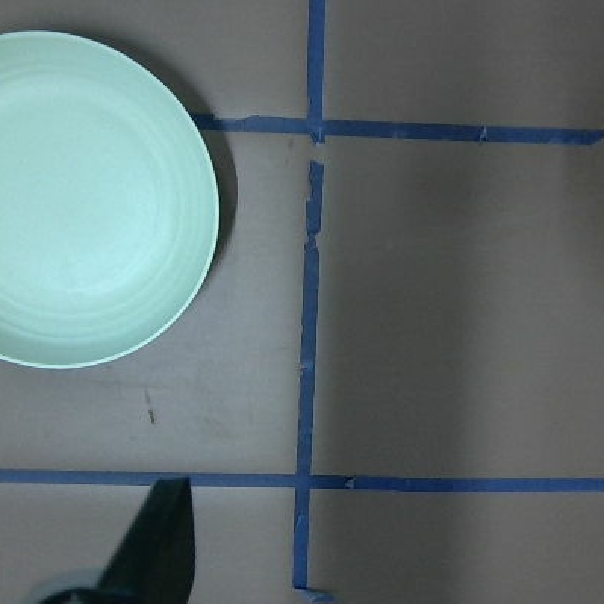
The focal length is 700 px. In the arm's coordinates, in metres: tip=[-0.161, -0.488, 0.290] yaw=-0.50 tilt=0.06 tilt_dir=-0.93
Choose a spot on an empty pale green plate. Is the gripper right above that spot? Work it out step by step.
Empty pale green plate: pixel (49, 199)
Going straight down, the gripper lands at: (346, 268)
Offset right in the image ≈ -0.186 m
Offset up in the image ≈ 0.051 m
Image right, in the arm's axes = (cos(yaw), sin(yaw)) = (cos(-0.50), sin(-0.50)) = (0.878, -0.479)
Image up, in the arm's axes = (-sin(yaw), cos(yaw)) = (0.479, 0.878)
Move = offset right · image right + offset up · image up = -0.186 · (0.878, -0.479) + 0.051 · (0.479, 0.878) = (-0.139, 0.134) m
Target = tip + move = (-0.161, -0.488) + (-0.139, 0.134) = (-0.300, -0.354) m
Distance to move = √((-0.139)² + 0.134²) = 0.193 m
Lined up (within 0.02 m)? 0.193 ≥ 0.02, so no
